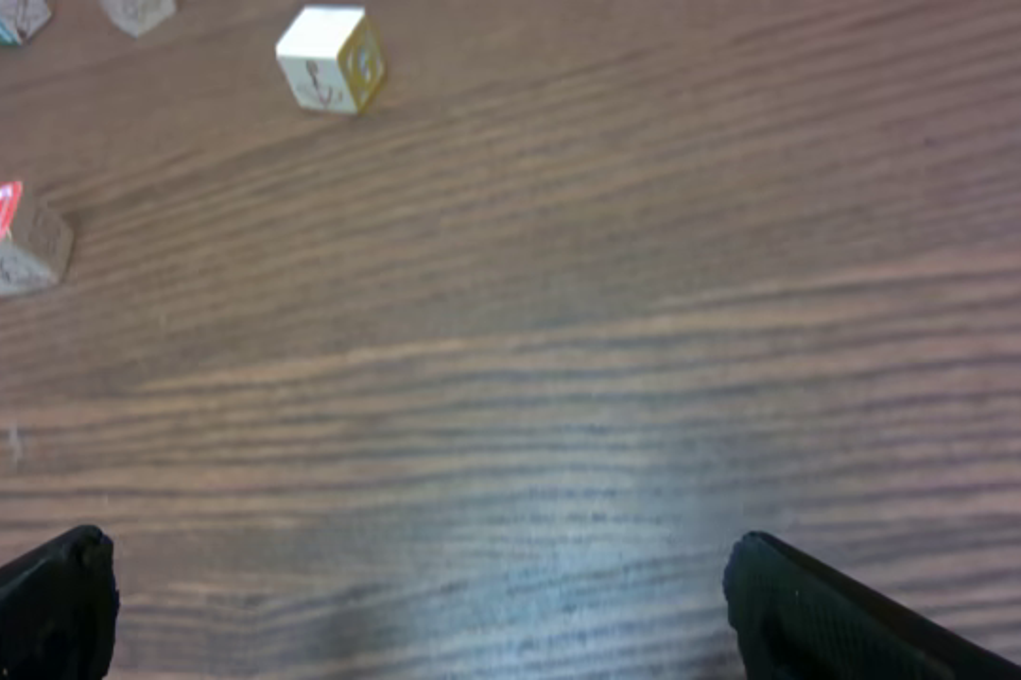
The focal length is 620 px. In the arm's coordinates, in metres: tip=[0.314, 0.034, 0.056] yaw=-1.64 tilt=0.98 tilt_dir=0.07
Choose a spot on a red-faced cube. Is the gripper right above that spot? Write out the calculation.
Red-faced cube: pixel (6, 237)
Spot straight below the gripper: (488, 613)
Gap right in the image ≈ -0.171 m
Gap up in the image ≈ 0.127 m
Image right, in the arm's axes = (cos(yaw), sin(yaw)) = (cos(-1.64), sin(-1.64)) = (-0.069, -0.998)
Image up, in the arm's axes = (-sin(yaw), cos(yaw)) = (0.998, -0.069)
Move = gap right × image right + gap up × image up = -0.171 × (-0.069, -0.998) + 0.127 × (0.998, -0.069) = (0.139, 0.162) m
New position = tip + move = (0.314, 0.034) + (0.139, 0.162) = (0.453, 0.196) m
Length of the move = √(0.139² + 0.162²) = 0.213 m
Lined up (within 0.02 m)? 0.213 ≥ 0.02, so no
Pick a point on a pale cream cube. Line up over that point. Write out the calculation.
Pale cream cube: pixel (329, 48)
Spot straight below the gripper: (488, 613)
Gap right in the image ≈ -0.052 m
Gap up in the image ≈ 0.201 m
Image right, in the arm's axes = (cos(yaw), sin(yaw)) = (cos(-1.64), sin(-1.64)) = (-0.069, -0.998)
Image up, in the arm's axes = (-sin(yaw), cos(yaw)) = (0.998, -0.069)
Move = gap right × image right + gap up × image up = -0.052 × (-0.069, -0.998) + 0.201 × (0.998, -0.069) = (0.204, 0.038) m
New position = tip + move = (0.314, 0.034) + (0.204, 0.038) = (0.518, 0.072) m
Length of the move = √(0.204² + 0.038²) = 0.208 m
Lined up to begin with (within 0.02 m)? 0.208 ≥ 0.02, so no
